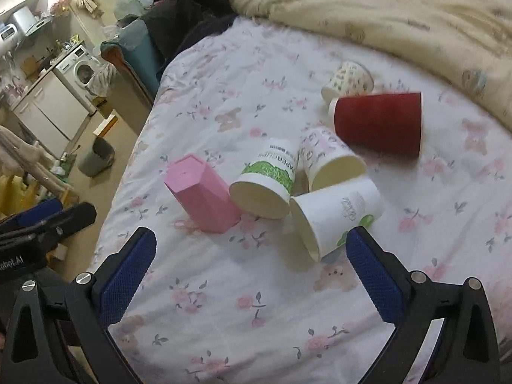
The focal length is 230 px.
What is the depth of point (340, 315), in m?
0.17
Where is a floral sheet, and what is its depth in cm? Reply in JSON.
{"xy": [240, 309], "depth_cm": 21.5}
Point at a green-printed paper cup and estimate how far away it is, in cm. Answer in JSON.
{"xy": [260, 192], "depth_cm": 24.5}
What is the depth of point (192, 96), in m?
0.51
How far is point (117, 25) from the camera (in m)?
0.78
